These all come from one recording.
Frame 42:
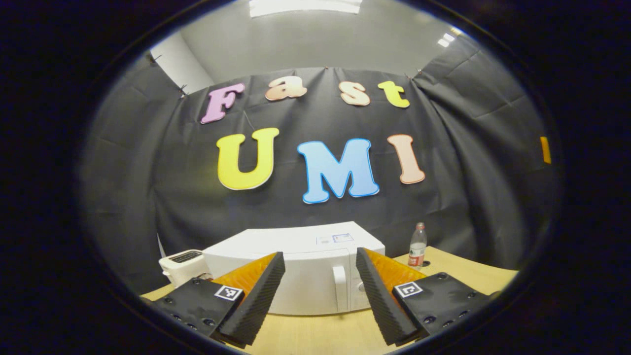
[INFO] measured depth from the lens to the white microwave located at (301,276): 0.263 meters.
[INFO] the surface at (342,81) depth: 0.879 meters.
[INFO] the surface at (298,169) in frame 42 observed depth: 0.711 meters.
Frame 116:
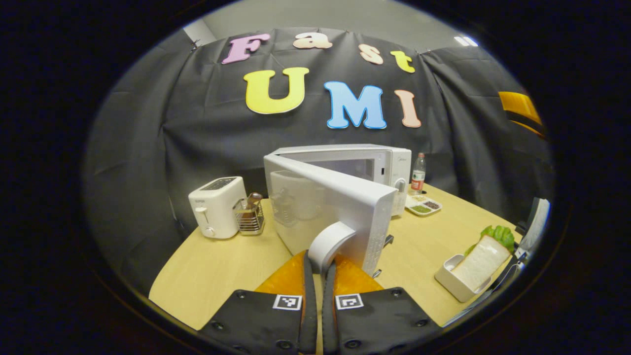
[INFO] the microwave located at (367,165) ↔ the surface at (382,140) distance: 0.449 meters.
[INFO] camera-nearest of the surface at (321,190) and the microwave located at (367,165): The surface at (321,190).
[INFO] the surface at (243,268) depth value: 0.306 meters.
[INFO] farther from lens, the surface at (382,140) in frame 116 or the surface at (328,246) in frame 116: The surface at (382,140) in frame 116.
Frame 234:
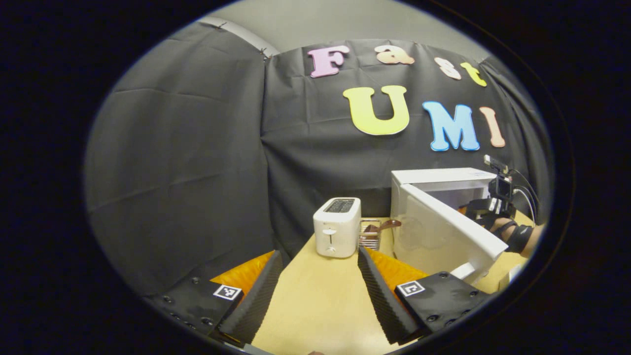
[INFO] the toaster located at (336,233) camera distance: 0.448 meters.
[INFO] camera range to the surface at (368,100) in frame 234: 0.699 meters.
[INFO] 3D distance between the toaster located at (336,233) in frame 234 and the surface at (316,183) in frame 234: 0.413 meters.
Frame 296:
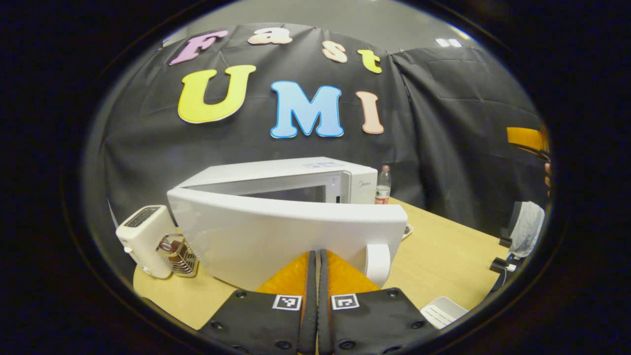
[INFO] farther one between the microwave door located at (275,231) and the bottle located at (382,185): The bottle.
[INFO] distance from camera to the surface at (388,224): 0.134 meters.
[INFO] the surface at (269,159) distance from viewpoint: 0.625 meters.
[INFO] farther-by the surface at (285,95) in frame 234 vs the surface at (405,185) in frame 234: 0.431 meters.
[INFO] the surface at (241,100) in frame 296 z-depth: 0.516 meters.
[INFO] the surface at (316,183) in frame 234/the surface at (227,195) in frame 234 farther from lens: The surface at (316,183) in frame 234.
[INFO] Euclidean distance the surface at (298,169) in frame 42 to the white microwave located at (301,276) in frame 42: 0.529 meters.
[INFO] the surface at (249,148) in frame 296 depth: 0.578 meters.
